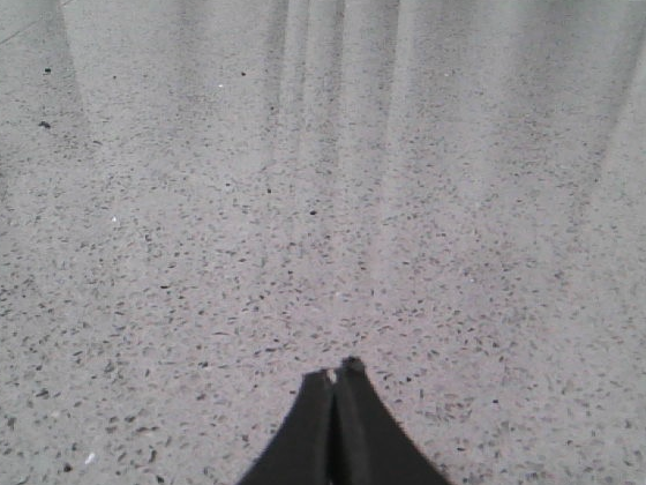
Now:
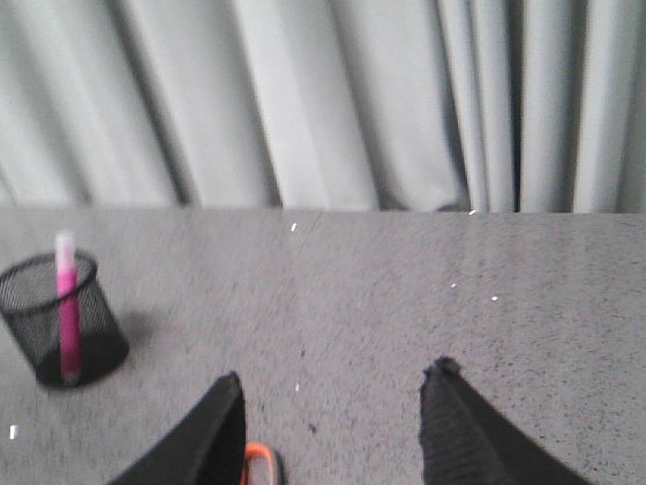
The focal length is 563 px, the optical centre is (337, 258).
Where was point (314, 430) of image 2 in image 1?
[47, 126]
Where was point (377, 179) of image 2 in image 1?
out of view
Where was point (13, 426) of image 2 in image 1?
out of view
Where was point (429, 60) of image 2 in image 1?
out of view
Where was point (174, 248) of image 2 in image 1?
out of view
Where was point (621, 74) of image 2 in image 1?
out of view
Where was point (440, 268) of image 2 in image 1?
[244, 20]
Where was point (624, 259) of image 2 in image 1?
[446, 20]
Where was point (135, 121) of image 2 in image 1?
out of view
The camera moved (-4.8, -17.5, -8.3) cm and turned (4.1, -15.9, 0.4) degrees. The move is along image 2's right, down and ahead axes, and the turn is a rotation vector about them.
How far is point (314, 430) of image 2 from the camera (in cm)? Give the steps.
In image 1: (47, 126)
Lens distortion: small
With the camera's turn undone = (47, 126) rotated by (-4.1, 15.9, -0.4) degrees = (226, 180)
Parallax in y = 180 - 430 = -250 px
Pixels from centre = 180 - 258 = -78 px
Depth = (focal length * move down - pixels from centre * move ahead) / parallax = (563 * (-17.5) - (-78) * (-8.3)) / (-250) = (-9852.5 - 647.4) / (-250) = -10499.9 / (-250) = 42.0 cm
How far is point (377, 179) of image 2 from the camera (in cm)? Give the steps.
In image 1: out of view, so can't triangulate
Depth ≈ 72.4 cm
